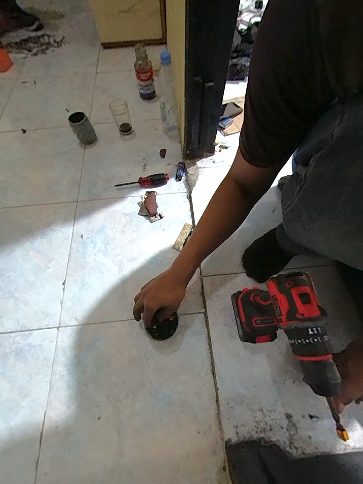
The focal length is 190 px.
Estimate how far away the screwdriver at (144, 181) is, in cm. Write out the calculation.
Edges: (115, 187), (168, 175)
Real size across the view ≈ 18.9 cm
Apparent size = √((168 - 115)² + (187 - 175)²) = 54 px
Distance = focal length · real size / apparent size = 190 · 18.9 / 54 = 66.5 cm
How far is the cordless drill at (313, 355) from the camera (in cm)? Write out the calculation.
Edges: (305, 272), (341, 440)
Real size across the view ≈ 31.0 cm
Apparent size = √((341 - 305)² + (440 - 272)²) = 172 px
Distance = focal length · real size / apparent size = 190 · 31.0 / 172 = 34.2 cm
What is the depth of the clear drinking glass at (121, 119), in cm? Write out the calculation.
Edges: (116, 99), (126, 135)
Real size across the view ≈ 14.5 cm
Apparent size = √((126 - 116)² + (135 - 99)²) = 37 px
Distance = focal length · real size / apparent size = 190 · 14.5 / 37 = 74.5 cm
